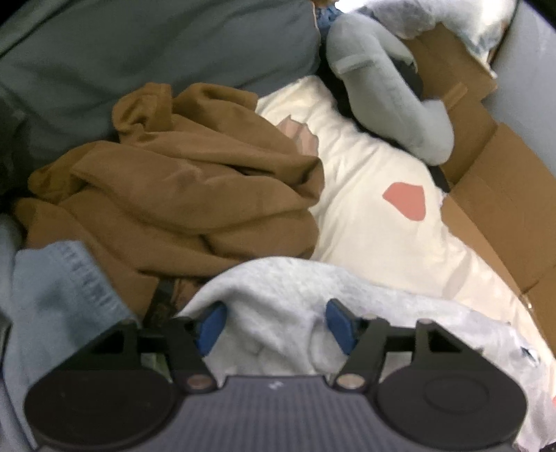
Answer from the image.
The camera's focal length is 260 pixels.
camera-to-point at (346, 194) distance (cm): 26.4
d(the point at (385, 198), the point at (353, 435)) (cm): 27.2
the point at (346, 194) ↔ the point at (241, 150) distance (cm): 12.7
